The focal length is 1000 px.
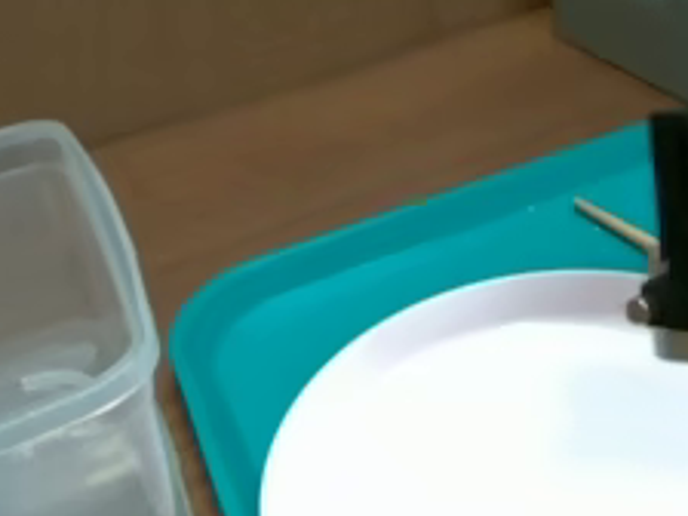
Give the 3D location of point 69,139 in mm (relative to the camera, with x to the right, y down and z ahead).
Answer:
(-97, -43, 363)

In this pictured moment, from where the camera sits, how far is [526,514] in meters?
0.312

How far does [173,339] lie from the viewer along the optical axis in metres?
0.406

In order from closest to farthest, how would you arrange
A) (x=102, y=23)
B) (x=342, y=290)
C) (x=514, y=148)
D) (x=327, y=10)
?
(x=342, y=290)
(x=514, y=148)
(x=102, y=23)
(x=327, y=10)

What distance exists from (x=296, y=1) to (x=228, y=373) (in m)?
0.297

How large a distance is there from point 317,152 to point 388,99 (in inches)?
2.75

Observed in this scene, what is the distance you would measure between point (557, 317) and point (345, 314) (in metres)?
0.092

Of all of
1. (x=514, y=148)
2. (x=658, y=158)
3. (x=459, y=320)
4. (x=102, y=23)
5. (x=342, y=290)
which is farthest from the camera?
(x=102, y=23)

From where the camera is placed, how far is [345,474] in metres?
0.333

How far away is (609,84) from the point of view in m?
0.564

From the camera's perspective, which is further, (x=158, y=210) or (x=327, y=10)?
(x=327, y=10)

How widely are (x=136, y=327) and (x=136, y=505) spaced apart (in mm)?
45

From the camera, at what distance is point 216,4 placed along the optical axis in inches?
23.70

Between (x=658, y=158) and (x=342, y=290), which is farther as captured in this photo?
(x=342, y=290)

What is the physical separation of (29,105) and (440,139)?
242 millimetres

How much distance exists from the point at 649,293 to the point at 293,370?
221mm

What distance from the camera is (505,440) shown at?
0.340m

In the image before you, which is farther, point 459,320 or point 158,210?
point 158,210

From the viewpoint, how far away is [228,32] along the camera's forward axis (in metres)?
0.613

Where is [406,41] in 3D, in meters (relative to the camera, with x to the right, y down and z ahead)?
(0.043, -0.145, 0.657)

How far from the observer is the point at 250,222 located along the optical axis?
1.669 feet

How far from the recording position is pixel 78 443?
24.2 cm

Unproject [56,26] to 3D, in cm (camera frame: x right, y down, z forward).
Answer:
(-16.3, -13.3, 57.7)
